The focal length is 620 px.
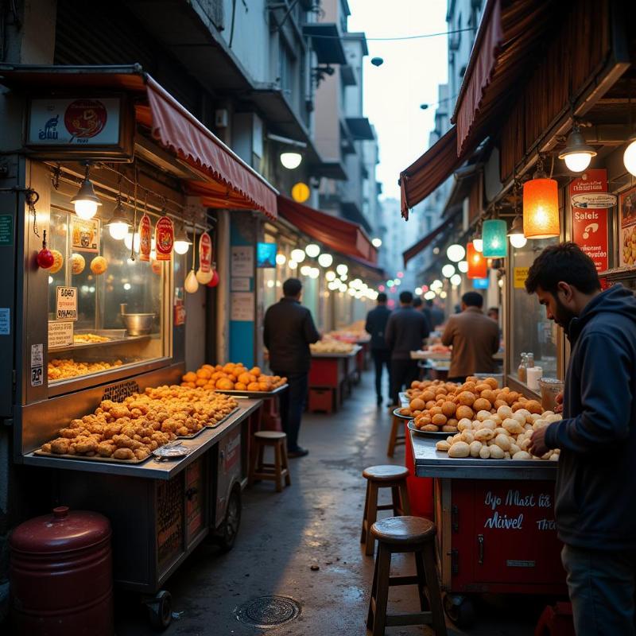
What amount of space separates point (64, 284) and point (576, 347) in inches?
173

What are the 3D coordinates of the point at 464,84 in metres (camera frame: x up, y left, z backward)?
(1.74, -1.09, -4.58)

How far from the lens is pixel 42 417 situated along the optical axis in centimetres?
452

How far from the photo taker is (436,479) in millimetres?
4664

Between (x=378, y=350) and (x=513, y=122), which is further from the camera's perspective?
(x=378, y=350)

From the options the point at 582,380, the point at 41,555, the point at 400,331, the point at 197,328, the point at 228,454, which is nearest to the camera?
the point at 582,380

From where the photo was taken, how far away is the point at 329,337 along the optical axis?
1856cm

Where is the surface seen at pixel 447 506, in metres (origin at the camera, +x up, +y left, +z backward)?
(-1.28, -0.88, -4.19)

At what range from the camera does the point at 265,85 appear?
9.81m

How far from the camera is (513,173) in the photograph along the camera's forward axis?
632cm

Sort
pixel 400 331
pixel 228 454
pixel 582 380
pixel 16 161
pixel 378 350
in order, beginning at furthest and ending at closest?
pixel 378 350 > pixel 400 331 > pixel 228 454 > pixel 16 161 > pixel 582 380

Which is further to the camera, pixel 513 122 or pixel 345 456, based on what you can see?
pixel 345 456

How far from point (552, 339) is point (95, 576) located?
4.57 meters

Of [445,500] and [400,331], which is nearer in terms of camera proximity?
[445,500]

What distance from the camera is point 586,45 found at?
3613 mm

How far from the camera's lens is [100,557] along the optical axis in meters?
3.86

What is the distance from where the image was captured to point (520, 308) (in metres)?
7.54

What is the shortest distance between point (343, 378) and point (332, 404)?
140 centimetres

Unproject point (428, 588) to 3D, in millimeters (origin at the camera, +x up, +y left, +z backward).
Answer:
(-1699, -691, -3867)

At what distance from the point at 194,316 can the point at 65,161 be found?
14.6ft

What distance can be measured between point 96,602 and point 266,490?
3.81m

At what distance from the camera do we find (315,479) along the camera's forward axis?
791 centimetres

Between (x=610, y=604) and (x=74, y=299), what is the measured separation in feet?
15.0
